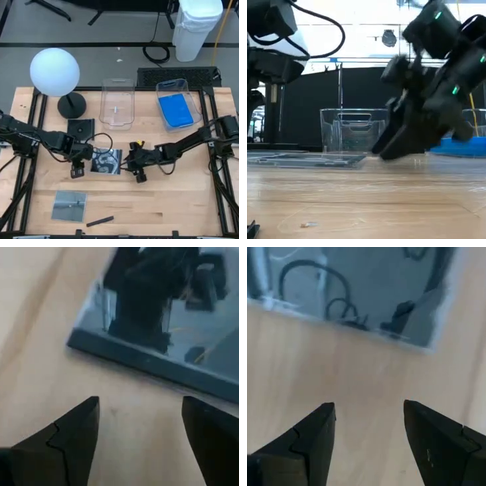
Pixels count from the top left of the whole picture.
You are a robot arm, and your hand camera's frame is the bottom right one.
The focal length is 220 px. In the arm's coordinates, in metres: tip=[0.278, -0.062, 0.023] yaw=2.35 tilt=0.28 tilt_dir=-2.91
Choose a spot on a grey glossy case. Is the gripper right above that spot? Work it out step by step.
Grey glossy case: at (340, 297)
Going straight down, the gripper lands at: (357, 393)
Gap right in the picture: about -0.010 m
Gap up in the picture: about 0.059 m
Picture right, in the arm's axes = (cos(yaw), sin(yaw)) = (cos(2.35), sin(2.35)) = (-0.703, 0.711)
Picture up, in the arm's axes = (-sin(yaw), cos(yaw)) = (-0.711, -0.703)
Move = gap right * picture right + gap up * picture up = -0.010 * (-0.703, 0.711) + 0.059 * (-0.711, -0.703) = (-0.035, -0.049) m
New position = tip + move = (0.278, -0.062) + (-0.035, -0.049) = (0.243, -0.111) m
Distance to move = sqrt((-0.035)^2 + (-0.049)^2) = 0.060 m
Lined up (within 0.02 m)? 0.060 >= 0.02, so no
